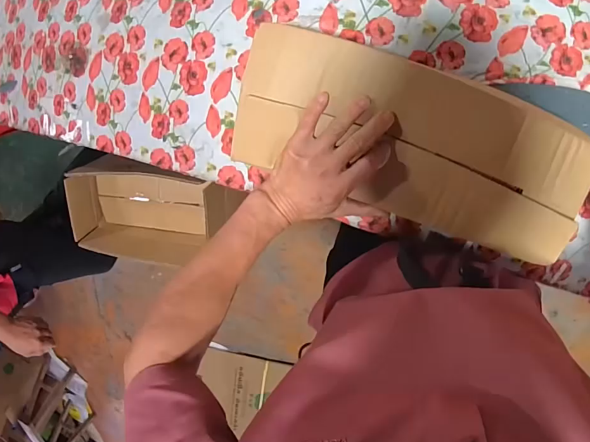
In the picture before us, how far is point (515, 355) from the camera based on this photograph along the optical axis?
0.239 m

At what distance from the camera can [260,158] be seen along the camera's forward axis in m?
0.448

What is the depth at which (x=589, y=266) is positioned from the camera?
49.9 cm

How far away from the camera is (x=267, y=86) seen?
0.408 metres

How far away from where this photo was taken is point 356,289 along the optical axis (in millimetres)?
479

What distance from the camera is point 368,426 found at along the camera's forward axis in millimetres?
229

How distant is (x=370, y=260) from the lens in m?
0.525

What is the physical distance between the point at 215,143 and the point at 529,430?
1.768 ft

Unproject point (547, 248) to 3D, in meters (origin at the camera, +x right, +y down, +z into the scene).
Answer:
(0.298, 0.029, 0.394)

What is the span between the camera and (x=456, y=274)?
442 mm

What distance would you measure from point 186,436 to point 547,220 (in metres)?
0.429

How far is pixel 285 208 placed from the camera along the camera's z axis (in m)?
0.438

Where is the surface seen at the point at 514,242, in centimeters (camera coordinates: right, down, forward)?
(25.6, 2.3, 40.6)

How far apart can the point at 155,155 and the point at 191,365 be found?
38.9cm

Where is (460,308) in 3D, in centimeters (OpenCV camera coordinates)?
(13.5, 7.2, 29.4)

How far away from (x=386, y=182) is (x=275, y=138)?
0.439ft
